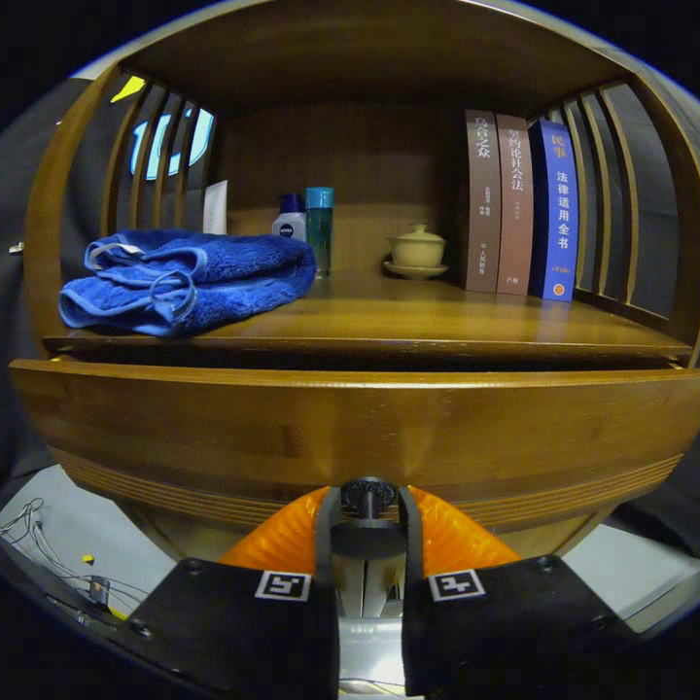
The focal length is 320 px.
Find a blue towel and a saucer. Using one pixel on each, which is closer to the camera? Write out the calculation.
Blue towel: pixel (177, 283), depth ~ 15.6 cm
Saucer: pixel (419, 273), depth ~ 38.2 cm
Compare the depths: 15.6 < 38.2
Answer: blue towel
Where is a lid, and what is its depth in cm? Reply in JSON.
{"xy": [320, 195], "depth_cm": 34.7}
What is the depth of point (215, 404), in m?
0.12
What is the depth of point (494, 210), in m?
0.29
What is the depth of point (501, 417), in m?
0.12
